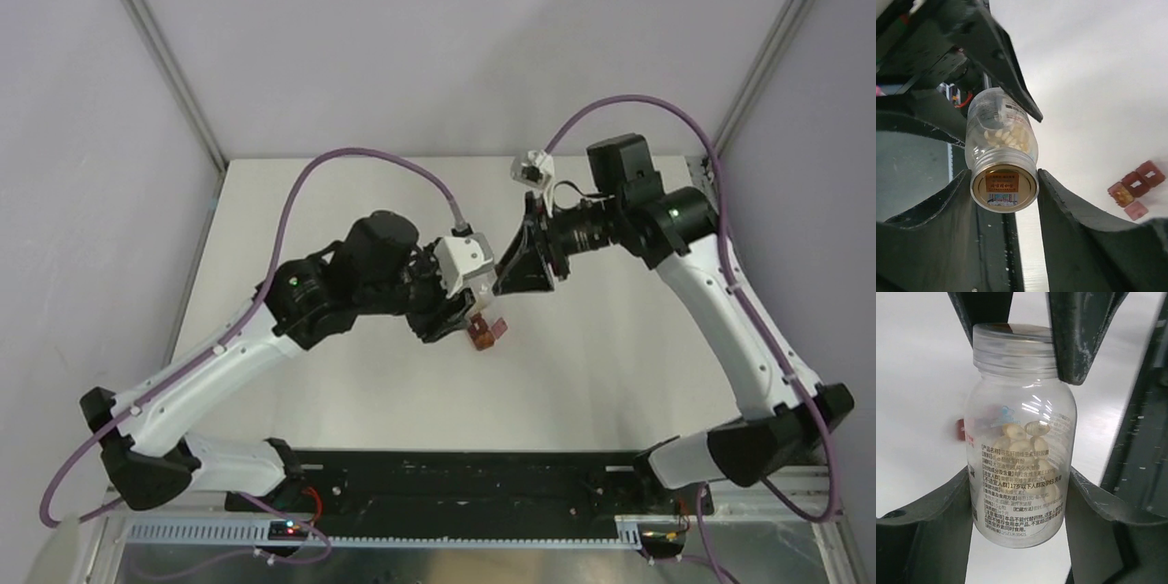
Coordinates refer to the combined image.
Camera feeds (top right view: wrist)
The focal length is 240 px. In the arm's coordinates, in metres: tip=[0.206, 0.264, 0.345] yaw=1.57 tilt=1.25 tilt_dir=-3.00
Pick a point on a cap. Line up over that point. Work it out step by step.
Cap: pixel (1003, 189)
Where the gripper would land: (1005, 174)
Gap right in the picture ~ 0.005 m
Gap up in the picture ~ -0.012 m
Picture right, in the arm's axes = (cos(yaw), sin(yaw)) = (cos(1.57), sin(1.57)) = (0.001, 1.000)
Picture up, in the arm's axes = (-sin(yaw), cos(yaw)) = (-1.000, 0.001)
Move = gap right * picture right + gap up * picture up = 0.005 * (0.001, 1.000) + (-0.012) * (-1.000, 0.001) = (0.012, 0.005) m
Target = tip + move = (0.206, 0.264) + (0.012, 0.005) = (0.218, 0.269) m
Distance to move = sqrt(0.012**2 + 0.005**2) = 0.013 m
Lined up before the move (within 0.02 m)? 0.013 < 0.02, so yes
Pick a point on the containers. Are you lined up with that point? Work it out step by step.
Containers: pixel (1135, 185)
Where the gripper would land: (1005, 174)
Gap right in the picture ~ 0.098 m
Gap up in the picture ~ 0.033 m, after correcting for the viewing angle (in raw pixels, the point is below the landing spot)
Picture right, in the arm's axes = (cos(yaw), sin(yaw)) = (cos(1.57), sin(1.57)) = (0.001, 1.000)
Picture up, in the arm's axes = (-sin(yaw), cos(yaw)) = (-1.000, 0.001)
Move = gap right * picture right + gap up * picture up = 0.098 * (0.001, 1.000) + 0.033 * (-1.000, 0.001) = (-0.033, 0.098) m
Target = tip + move = (0.206, 0.264) + (-0.033, 0.098) = (0.173, 0.362) m
Distance to move = sqrt((-0.033)**2 + 0.098**2) = 0.103 m
Lined up (within 0.02 m)? 0.103 >= 0.02, so no
